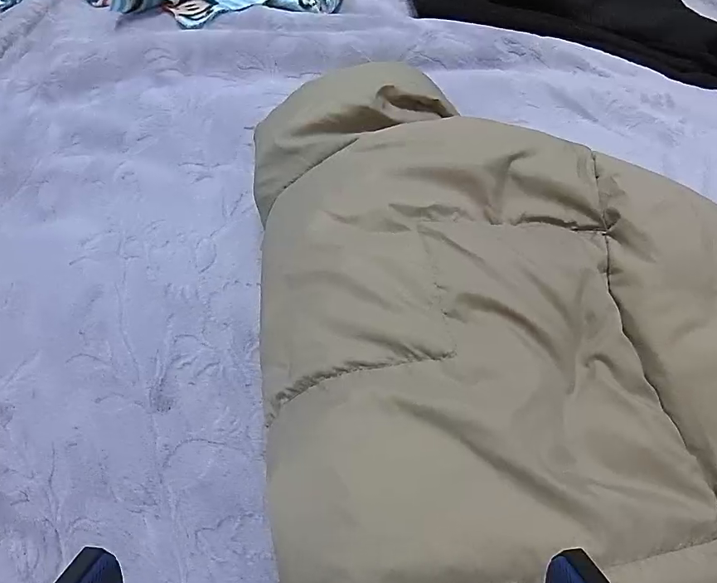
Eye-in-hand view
**Question:** Compute the norm of the vector from the point seen at column 351, row 104 to pixel column 347, row 330.
**Answer:** 11.0 cm

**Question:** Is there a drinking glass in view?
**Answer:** No, there is no drinking glass in view.

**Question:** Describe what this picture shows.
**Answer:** A puffy tan quilted garment lies on a soft lavender blanket, with a black cloth and a blue patterned cloth at the top edge and two dark gripper tips at the bottom.

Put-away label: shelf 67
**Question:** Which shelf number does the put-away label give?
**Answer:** Shelf 67

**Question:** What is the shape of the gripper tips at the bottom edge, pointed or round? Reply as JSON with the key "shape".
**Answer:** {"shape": "pointed"}

**Question:** the point seen at column 351, row 104 vs pixel column 50, row 201, which is further away
**Answer:** Looks like pixel column 50, row 201.

